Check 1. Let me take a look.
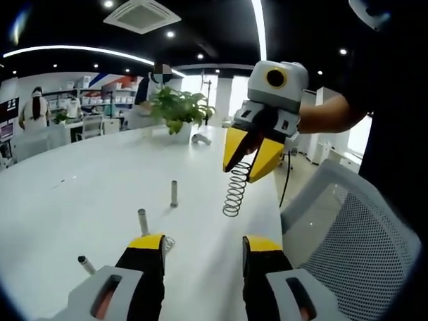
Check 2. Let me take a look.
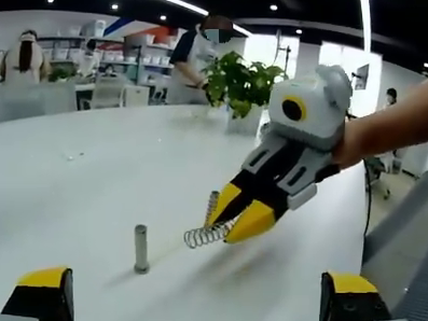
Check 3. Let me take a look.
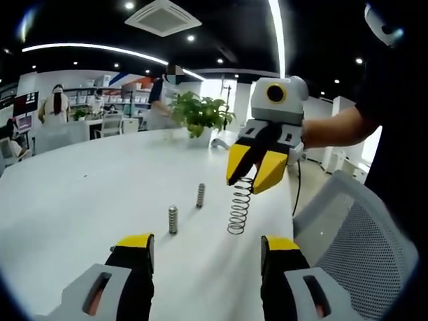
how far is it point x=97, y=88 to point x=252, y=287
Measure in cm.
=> Just about 564.2 cm.
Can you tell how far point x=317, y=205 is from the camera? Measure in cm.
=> 27.5 cm from the camera.
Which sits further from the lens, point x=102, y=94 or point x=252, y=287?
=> Probably point x=102, y=94.
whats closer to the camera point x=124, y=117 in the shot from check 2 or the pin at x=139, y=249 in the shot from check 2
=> The pin at x=139, y=249 in the shot from check 2 is the nearer one.
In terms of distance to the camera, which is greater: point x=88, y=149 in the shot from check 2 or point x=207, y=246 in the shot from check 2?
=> Farther: point x=88, y=149 in the shot from check 2
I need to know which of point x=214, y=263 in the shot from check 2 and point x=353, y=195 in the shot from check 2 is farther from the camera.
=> Point x=353, y=195 in the shot from check 2.
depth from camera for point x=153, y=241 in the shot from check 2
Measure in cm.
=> About 25.9 cm from the camera.
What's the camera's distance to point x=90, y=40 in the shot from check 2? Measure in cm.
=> That's 408.9 cm.
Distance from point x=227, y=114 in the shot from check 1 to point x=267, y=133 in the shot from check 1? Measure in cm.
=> Around 547.6 cm.
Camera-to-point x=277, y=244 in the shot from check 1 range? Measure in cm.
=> 21.5 cm.
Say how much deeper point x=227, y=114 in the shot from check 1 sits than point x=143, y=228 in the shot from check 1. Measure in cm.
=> The gap is 514.5 cm.
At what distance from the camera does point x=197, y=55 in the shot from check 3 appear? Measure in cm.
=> Its depth is about 394.3 cm.
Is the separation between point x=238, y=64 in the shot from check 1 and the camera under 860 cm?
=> Yes.
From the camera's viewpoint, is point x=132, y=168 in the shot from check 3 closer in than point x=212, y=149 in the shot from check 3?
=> Yes.
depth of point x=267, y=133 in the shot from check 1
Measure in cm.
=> Roughly 14.4 cm from the viewpoint.
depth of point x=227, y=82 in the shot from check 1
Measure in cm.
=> Somewhere near 508.2 cm.
